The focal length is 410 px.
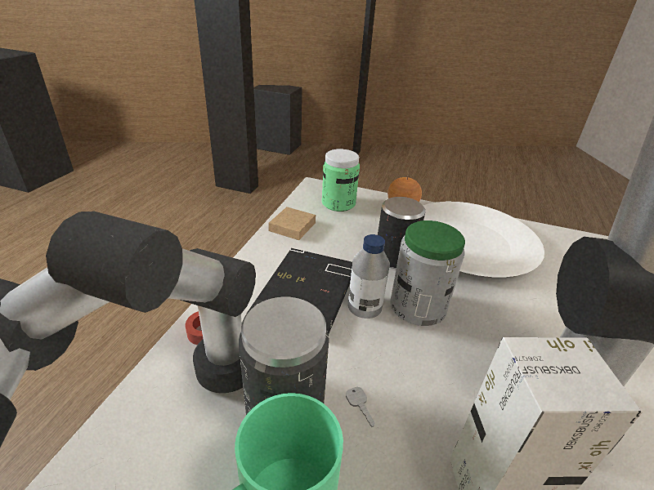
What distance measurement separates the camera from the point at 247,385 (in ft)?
1.335

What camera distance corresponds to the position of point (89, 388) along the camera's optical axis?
4.647 ft

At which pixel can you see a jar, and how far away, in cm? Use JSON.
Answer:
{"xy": [427, 272], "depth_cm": 55.4}

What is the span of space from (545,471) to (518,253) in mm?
508

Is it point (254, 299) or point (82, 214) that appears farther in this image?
point (254, 299)

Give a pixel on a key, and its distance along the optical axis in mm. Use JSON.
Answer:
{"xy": [359, 402], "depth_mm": 501}

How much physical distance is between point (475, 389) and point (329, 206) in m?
0.479

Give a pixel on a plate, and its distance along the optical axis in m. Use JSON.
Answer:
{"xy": [490, 239], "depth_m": 0.817}

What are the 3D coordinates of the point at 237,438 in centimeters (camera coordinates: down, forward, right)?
(16.1, 34.0, -7.4)

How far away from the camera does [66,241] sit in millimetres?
278

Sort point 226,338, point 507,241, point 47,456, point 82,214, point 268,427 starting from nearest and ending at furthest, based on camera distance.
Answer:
point 82,214 → point 268,427 → point 226,338 → point 507,241 → point 47,456

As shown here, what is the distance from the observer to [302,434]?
410mm

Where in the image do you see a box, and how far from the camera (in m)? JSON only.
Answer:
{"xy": [292, 223], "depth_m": 0.797}

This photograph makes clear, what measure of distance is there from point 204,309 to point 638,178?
0.433 meters

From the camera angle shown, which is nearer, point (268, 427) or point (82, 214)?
point (82, 214)

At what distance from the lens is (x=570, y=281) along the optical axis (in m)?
0.416

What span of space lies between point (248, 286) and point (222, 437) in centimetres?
17.3

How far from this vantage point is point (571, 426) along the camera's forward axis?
295 millimetres

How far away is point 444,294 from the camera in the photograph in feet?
1.899

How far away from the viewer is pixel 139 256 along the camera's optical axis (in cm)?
27.3

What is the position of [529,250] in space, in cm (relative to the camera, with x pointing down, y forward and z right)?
(1.0, 77.6, 38.4)
